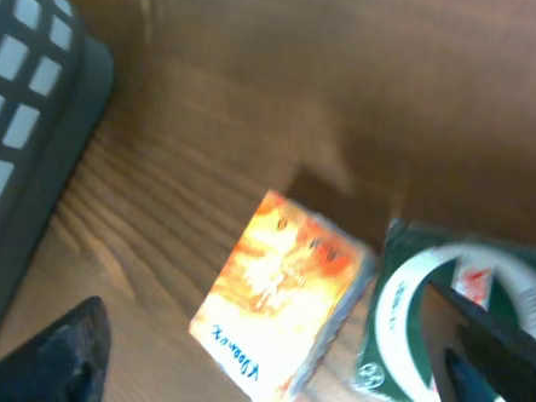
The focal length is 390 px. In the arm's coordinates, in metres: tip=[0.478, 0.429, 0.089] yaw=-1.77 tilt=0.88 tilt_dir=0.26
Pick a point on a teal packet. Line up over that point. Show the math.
Teal packet: pixel (529, 285)
Where the gripper would land: (339, 324)
Error right in the image ≈ 0.064 m
Error up in the image ≈ 0.013 m
Image right, in the arm's axes = (cos(yaw), sin(yaw)) = (cos(-1.77), sin(-1.77)) = (-0.198, -0.980)
Image up, in the arm's axes = (-sin(yaw), cos(yaw)) = (0.980, -0.198)
Move = error right × image right + error up × image up = 0.064 × (-0.198, -0.980) + 0.013 × (0.980, -0.198) = (0.000, -0.065) m
Target = tip + move = (0.478, 0.429) + (0.000, -0.065) = (0.478, 0.364) m
Distance to move = √(0.000² + (-0.065)²) = 0.065 m
Lined up before the move (within 0.02 m)? 0.065 ≥ 0.02, so no
